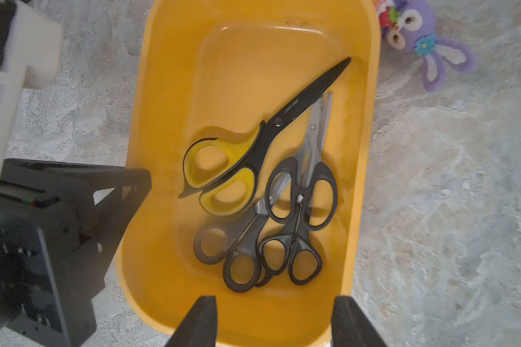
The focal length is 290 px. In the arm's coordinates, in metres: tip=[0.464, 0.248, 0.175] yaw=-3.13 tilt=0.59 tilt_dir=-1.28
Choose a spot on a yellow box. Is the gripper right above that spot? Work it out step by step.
Yellow box: at (250, 26)
Where the gripper would land: (307, 227)
Error right in the image: about -0.051 m
Error up in the image: about 0.169 m
Image right, in the arm's axes = (cos(yaw), sin(yaw)) = (cos(-3.13), sin(-3.13)) = (-1.000, -0.012)
Image up, in the arm's axes = (-sin(yaw), cos(yaw)) = (0.012, -1.000)
Move = error right * image right + error up * image up = -0.051 * (-1.000, -0.012) + 0.169 * (0.012, -1.000) = (0.053, -0.168) m
New position = tip + move = (0.464, 0.248) + (0.053, -0.168) = (0.517, 0.080) m
Distance to move = sqrt(0.053^2 + (-0.168)^2) = 0.176 m
Lined up (within 0.02 m)? 0.176 >= 0.02, so no
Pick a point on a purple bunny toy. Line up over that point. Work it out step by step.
Purple bunny toy: at (405, 15)
Where the gripper would land: (307, 227)
Error right in the image: about 0.077 m
Error up in the image: about 0.152 m
Image right, in the arm's axes = (cos(yaw), sin(yaw)) = (cos(-3.13), sin(-3.13)) = (-1.000, -0.012)
Image up, in the arm's axes = (-sin(yaw), cos(yaw)) = (0.012, -1.000)
Move = error right * image right + error up * image up = 0.077 * (-1.000, -0.012) + 0.152 * (0.012, -1.000) = (-0.075, -0.153) m
New position = tip + move = (0.464, 0.248) + (-0.075, -0.153) = (0.389, 0.095) m
Distance to move = sqrt((-0.075)^2 + (-0.153)^2) = 0.170 m
Lined up before moving (within 0.02 m)? 0.170 >= 0.02, so no
